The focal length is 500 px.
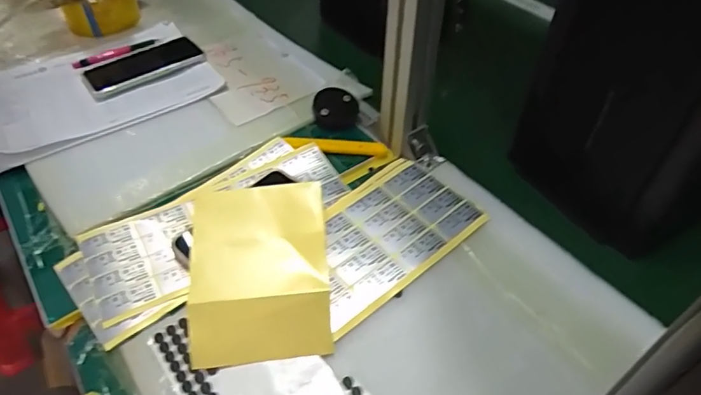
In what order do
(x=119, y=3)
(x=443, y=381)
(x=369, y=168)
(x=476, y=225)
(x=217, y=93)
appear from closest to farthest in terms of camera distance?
1. (x=443, y=381)
2. (x=476, y=225)
3. (x=369, y=168)
4. (x=217, y=93)
5. (x=119, y=3)

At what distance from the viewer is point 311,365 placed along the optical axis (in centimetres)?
41.8

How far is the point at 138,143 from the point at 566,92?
0.500 m

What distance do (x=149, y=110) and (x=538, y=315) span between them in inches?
20.59

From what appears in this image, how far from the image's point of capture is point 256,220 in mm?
463

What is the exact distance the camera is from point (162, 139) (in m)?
0.619

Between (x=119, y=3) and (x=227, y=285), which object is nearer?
(x=227, y=285)

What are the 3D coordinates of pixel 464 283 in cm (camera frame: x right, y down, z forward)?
(10.9, 8.2, 47.5)

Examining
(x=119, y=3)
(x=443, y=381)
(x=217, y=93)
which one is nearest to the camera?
(x=443, y=381)

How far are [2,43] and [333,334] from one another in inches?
29.32

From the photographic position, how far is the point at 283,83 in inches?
27.27

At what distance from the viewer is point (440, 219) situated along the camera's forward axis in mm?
522

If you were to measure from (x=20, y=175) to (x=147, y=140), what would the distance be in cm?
14.4

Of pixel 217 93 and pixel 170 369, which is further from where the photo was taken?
pixel 217 93

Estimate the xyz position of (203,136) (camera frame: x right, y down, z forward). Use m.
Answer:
(-0.183, -0.076, 0.618)

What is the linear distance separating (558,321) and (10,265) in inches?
63.47

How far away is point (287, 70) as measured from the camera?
2.324 ft

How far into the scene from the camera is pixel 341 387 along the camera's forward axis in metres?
0.410

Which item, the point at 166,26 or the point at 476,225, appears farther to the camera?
the point at 166,26

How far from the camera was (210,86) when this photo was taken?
0.685 meters

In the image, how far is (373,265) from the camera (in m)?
0.488

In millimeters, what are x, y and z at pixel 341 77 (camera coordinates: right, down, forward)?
(-13, -163, 674)

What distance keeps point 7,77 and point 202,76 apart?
27.3 cm
